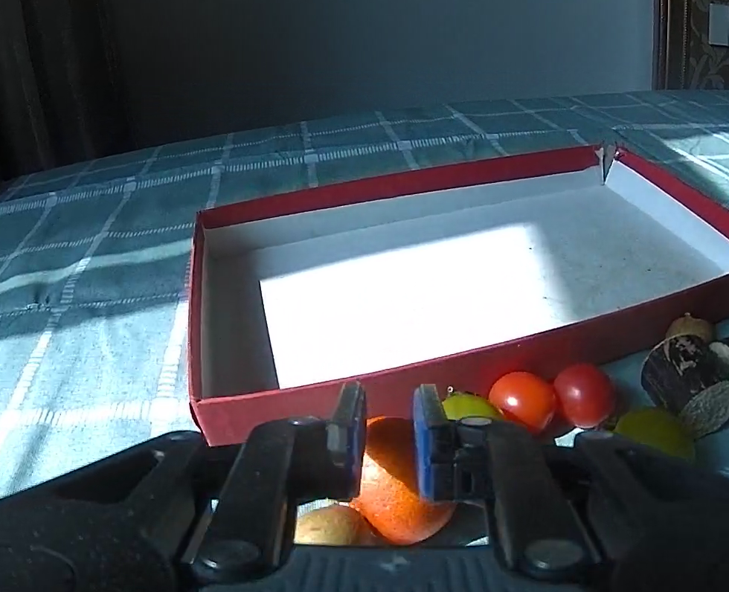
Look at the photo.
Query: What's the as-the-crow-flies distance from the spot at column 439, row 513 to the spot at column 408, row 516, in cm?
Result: ~1.0 centimetres
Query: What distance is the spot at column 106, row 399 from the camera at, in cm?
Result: ~25.3 centimetres
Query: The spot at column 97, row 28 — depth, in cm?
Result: ~108.7 centimetres
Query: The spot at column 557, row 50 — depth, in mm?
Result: ~1057 millimetres
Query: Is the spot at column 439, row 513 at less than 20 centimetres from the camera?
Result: yes
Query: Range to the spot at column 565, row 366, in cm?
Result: ~23.1 centimetres
